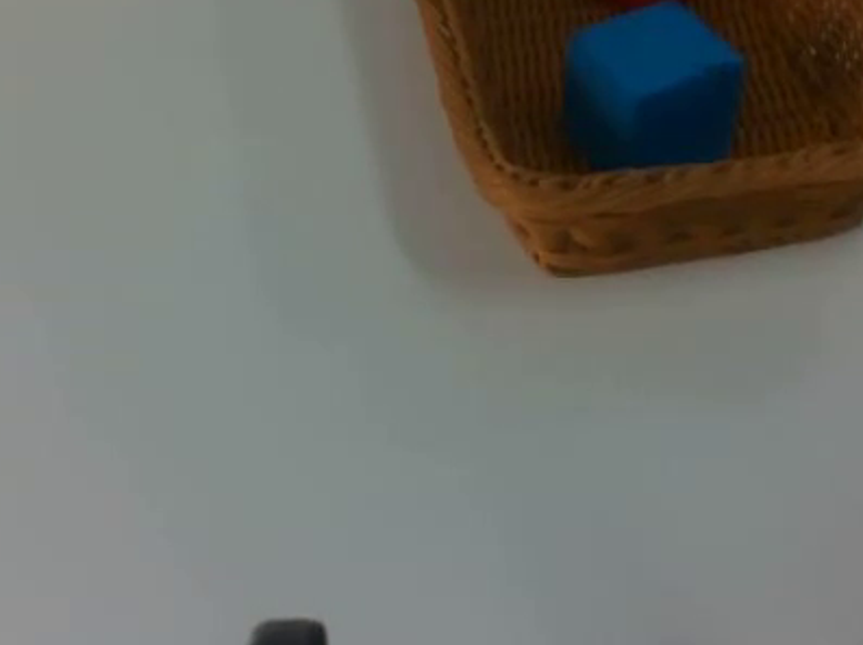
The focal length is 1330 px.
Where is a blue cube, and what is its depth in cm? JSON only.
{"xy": [655, 85], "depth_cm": 50.6}
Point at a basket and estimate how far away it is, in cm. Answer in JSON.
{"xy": [861, 92], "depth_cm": 55.0}
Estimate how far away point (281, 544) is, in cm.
45.7
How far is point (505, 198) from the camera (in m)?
0.477
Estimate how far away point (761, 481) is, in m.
0.465
